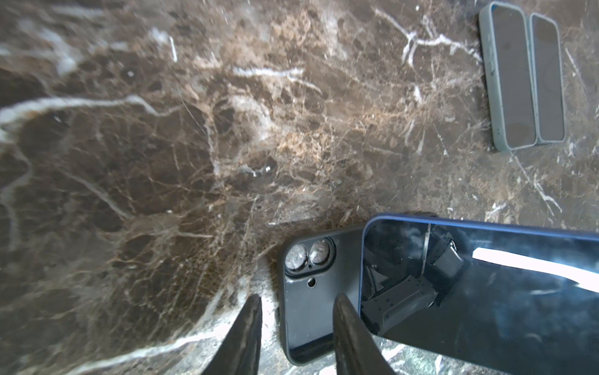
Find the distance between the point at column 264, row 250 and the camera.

Roughly 0.130 m.

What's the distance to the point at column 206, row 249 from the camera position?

It's 0.118 m away.

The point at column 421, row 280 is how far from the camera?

That's 0.113 m.

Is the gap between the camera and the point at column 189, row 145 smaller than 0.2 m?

Yes.

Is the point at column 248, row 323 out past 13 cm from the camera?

No.

